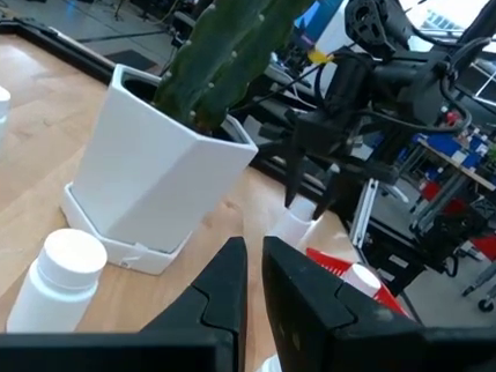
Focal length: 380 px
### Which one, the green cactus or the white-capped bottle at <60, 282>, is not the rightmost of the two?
The white-capped bottle

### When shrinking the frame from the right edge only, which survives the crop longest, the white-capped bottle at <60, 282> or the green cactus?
The white-capped bottle

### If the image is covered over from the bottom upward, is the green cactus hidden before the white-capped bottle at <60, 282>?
No

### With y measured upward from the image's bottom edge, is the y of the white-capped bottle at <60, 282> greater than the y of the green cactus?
No

